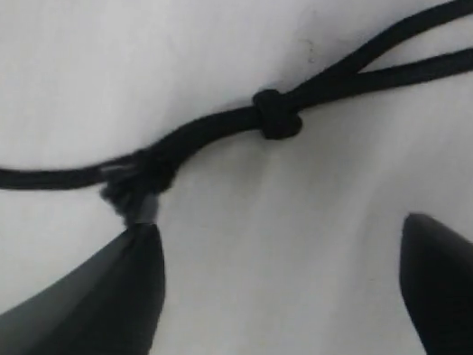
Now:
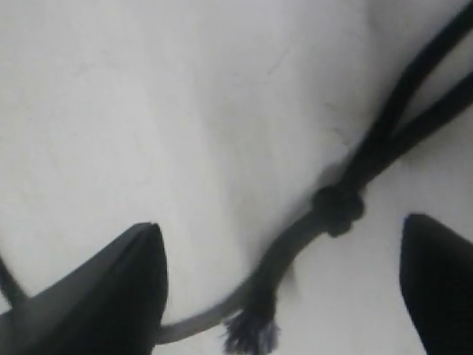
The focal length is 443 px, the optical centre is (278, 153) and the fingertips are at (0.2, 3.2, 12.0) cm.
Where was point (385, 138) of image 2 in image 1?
[351, 73]
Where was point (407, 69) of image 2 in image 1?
[403, 21]
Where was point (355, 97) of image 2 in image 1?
[345, 23]
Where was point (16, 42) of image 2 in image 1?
out of view
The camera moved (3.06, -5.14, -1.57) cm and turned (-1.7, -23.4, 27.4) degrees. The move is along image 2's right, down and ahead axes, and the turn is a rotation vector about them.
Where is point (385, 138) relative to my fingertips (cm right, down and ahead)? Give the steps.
Match in image 1: (351, 73)
Lens distortion: small
Corrected for the turn = (351, 73) rotated by (1.7, 23.4, -27.4) degrees = (496, -29)
Parallax in y = -29 - 138 = -167 px
Pixels from centre = -29 - 153 = -182 px
Depth = (focal length * move down - pixels from centre * move ahead) / parallax = (443 * (-5.14) - (-182) * (-1.57)) / (-167) = (-2277.02 - 285.74) / (-167) = -2562.76 / (-167) = 15.3 cm
Right of the camera = (x - centre x) * depth / focal length = (385 - 278) * 15.3 / 443 = 3.7 cm
Down from the camera = (y - centre y) * depth / focal length = (138 - 153) * 15.3 / 443 = -0.5 cm
Offset = (right, down, depth) - fingertips = (3.7, -0.5, 15.3) - (0.2, 3.2, 12.0) = (3.5, -3.7, 3.3) cm
Is that point where the fingertips would close? no
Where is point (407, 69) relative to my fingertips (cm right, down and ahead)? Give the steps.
Match in image 1: (403, 21)
Lens distortion: small
Corrected for the turn = (403, 21) rotated by (1.7, 23.4, -27.4) degrees = (528, -120)
Parallax in y = -120 - 69 = -189 px
Pixels from centre = -120 - 153 = -273 px
Depth = (focal length * move down - pixels from centre * move ahead) / parallax = (443 * (-5.14) - (-273) * (-1.57)) / (-189) = (-2277.02 - 428.61) / (-189) = -2705.63 / (-189) = 14.3 cm
Right of the camera = (x - centre x) * depth / focal length = (407 - 278) * 14.3 / 443 = 4.2 cm
Down from the camera = (y - centre y) * depth / focal length = (69 - 153) * 14.3 / 443 = -2.7 cm
Offset = (right, down, depth) - fingertips = (4.2, -2.7, 14.3) - (0.2, 3.2, 12.0) = (4.0, -5.9, 2.3) cm
Is that point where the fingertips would close? no
